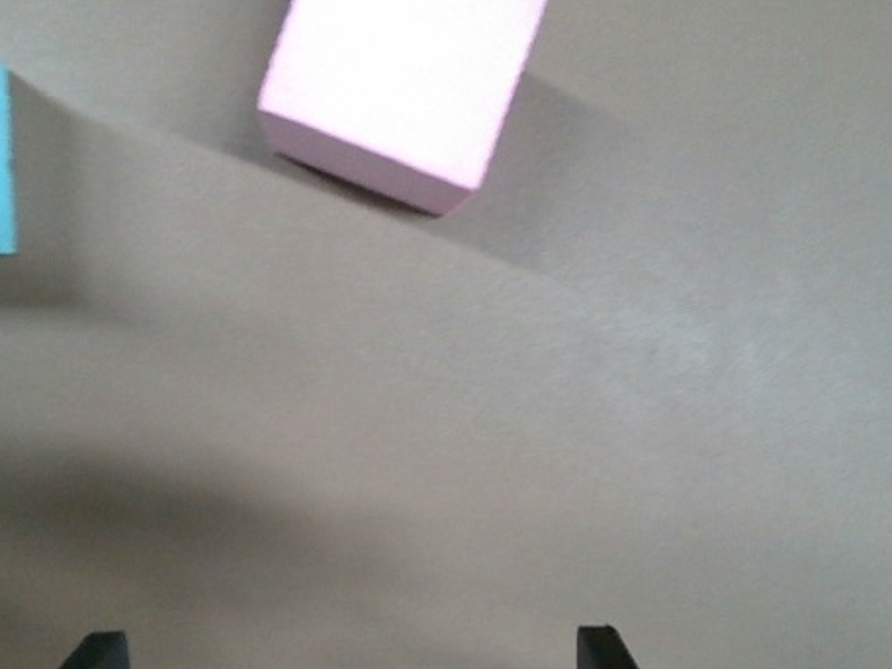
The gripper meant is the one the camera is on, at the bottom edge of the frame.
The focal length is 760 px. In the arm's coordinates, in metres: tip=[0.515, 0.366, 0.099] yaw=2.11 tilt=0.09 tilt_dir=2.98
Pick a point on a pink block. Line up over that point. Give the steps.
Pink block: at (411, 28)
Spot straight below the gripper: (355, 521)
Error right in the image ≈ 0.017 m
Error up in the image ≈ 0.147 m
Image right, in the arm's axes = (cos(yaw), sin(yaw)) = (cos(2.11), sin(2.11)) = (-0.513, 0.858)
Image up, in the arm's axes = (-sin(yaw), cos(yaw)) = (-0.858, -0.513)
Move = error right × image right + error up × image up = 0.017 × (-0.513, 0.858) + 0.147 × (-0.858, -0.513) = (-0.135, -0.061) m
Goal = tip + move = (0.515, 0.366) + (-0.135, -0.061) = (0.380, 0.305) m
Distance to move = √((-0.135)² + (-0.061)²) = 0.148 m
Lined up already (within 0.02 m)? 0.148 ≥ 0.02, so no
